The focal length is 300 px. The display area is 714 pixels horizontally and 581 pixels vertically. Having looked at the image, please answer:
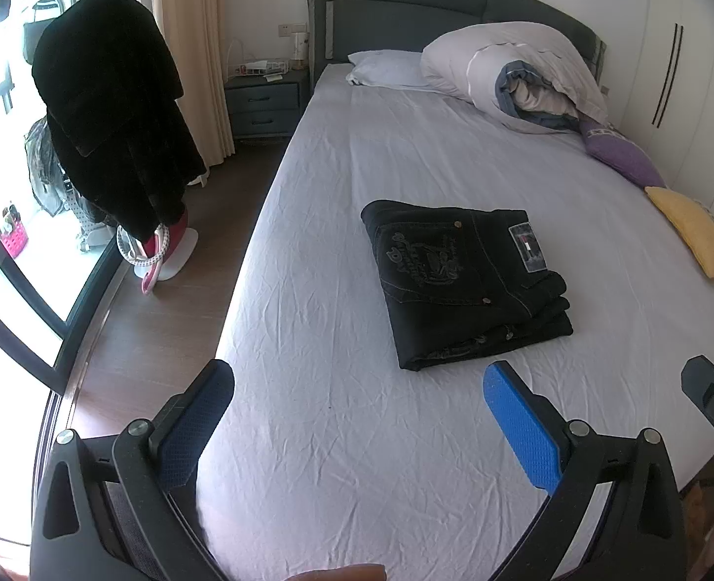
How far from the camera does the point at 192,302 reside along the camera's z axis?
1.05 m

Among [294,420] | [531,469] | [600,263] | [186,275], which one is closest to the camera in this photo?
[531,469]

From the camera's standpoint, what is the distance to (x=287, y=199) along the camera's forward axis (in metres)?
0.51

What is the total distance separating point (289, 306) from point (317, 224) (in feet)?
0.52

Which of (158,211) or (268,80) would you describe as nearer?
(158,211)

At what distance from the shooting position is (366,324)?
35.8cm

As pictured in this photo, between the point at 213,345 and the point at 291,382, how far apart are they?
0.79 metres

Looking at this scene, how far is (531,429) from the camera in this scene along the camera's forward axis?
0.07m

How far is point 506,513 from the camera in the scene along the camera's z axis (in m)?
0.21

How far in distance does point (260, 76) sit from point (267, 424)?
1.81 metres

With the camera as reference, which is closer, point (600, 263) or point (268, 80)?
point (600, 263)

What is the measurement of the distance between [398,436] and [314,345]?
0.448 ft

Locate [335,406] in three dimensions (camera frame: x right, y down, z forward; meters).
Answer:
(-0.022, 0.119, 0.294)

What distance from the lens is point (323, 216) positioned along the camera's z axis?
48.0 cm

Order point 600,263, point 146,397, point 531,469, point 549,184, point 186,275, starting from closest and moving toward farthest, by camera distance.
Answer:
point 531,469
point 600,263
point 549,184
point 146,397
point 186,275

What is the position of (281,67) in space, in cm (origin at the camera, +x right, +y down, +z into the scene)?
(-44.4, -128.4, 137.6)

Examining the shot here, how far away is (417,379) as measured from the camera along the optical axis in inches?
12.40

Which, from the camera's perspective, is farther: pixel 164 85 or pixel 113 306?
pixel 113 306

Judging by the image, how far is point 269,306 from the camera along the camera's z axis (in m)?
0.37

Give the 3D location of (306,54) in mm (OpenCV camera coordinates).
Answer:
(-316, -1418, 1409)

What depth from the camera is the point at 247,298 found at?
1.228 feet

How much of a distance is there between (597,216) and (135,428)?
2.724 ft

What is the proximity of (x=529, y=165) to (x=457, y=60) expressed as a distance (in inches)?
22.32
